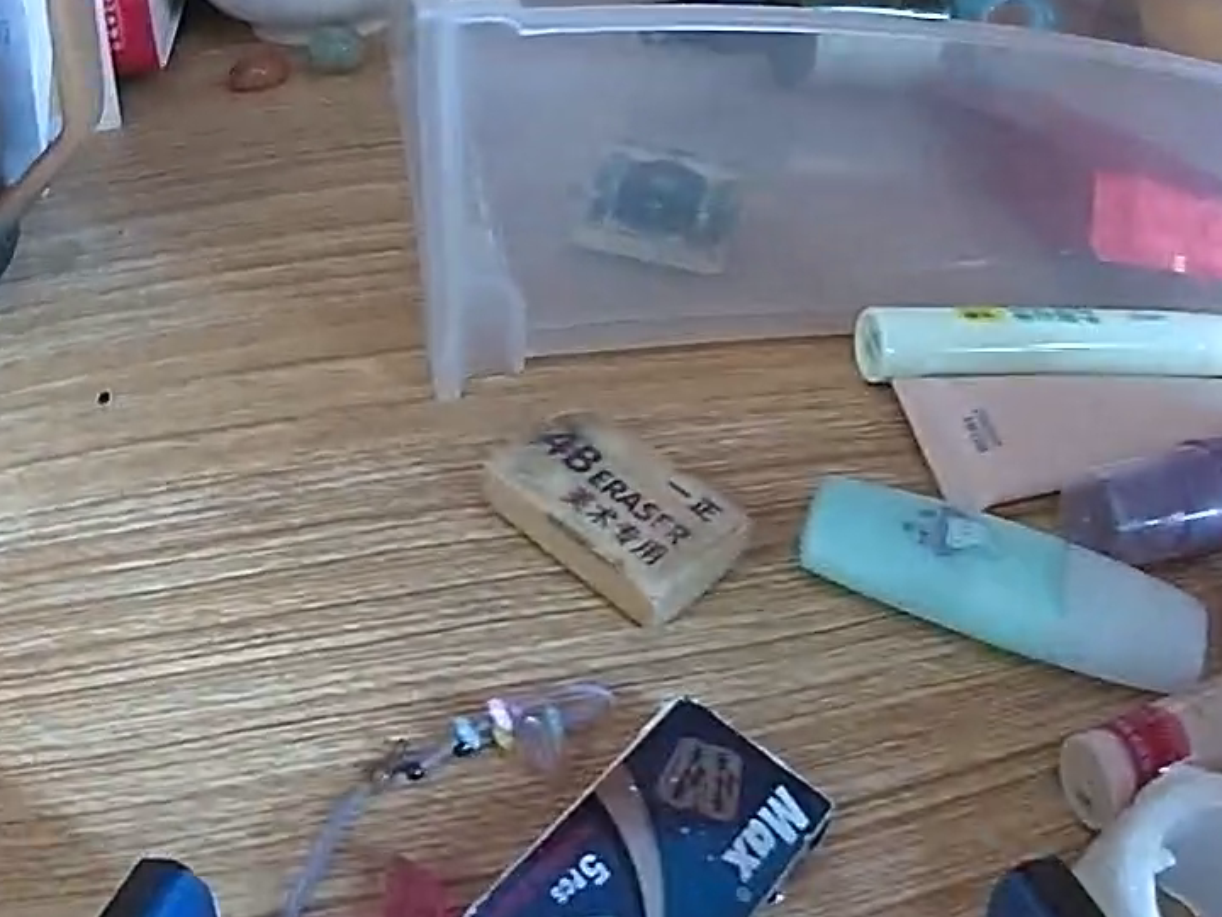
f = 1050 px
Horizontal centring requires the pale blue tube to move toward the left.
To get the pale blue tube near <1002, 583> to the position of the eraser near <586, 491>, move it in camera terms 2.6 in left, 0.6 in up and 0.4 in forward.
